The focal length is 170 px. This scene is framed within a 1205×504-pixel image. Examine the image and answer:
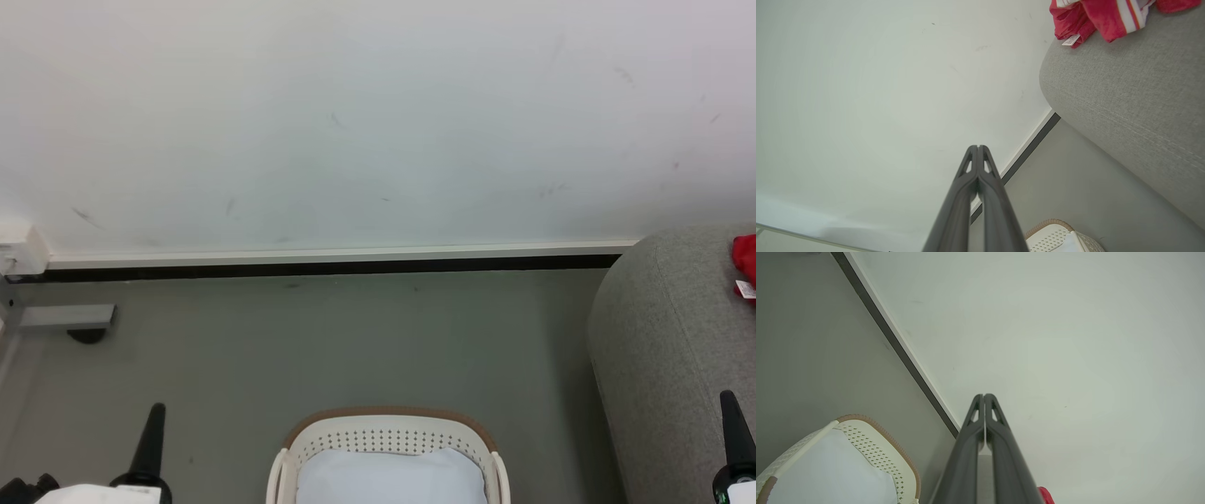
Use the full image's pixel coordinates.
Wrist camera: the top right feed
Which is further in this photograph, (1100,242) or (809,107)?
(809,107)

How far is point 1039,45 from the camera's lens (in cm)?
57.1

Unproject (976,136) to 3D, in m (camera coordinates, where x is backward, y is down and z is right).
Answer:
(-0.719, -0.011, -0.014)

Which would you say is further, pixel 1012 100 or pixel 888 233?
pixel 888 233

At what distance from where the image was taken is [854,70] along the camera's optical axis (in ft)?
1.774

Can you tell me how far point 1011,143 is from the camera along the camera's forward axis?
0.757 meters

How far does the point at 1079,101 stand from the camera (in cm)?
25.6

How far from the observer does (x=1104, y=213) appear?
1.462 ft

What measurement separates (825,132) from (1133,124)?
0.878m

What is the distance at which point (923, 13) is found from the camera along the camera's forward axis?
19.23 inches

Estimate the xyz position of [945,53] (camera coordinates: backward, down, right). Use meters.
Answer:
(-0.548, -0.279, -0.111)

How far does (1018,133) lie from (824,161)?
0.821 m

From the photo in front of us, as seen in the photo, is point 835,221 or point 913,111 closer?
point 913,111

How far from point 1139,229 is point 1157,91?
1.272 ft

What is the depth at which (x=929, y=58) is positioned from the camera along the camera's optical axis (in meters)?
0.552

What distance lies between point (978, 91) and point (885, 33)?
0.334 metres

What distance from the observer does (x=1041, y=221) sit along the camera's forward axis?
1.998 ft
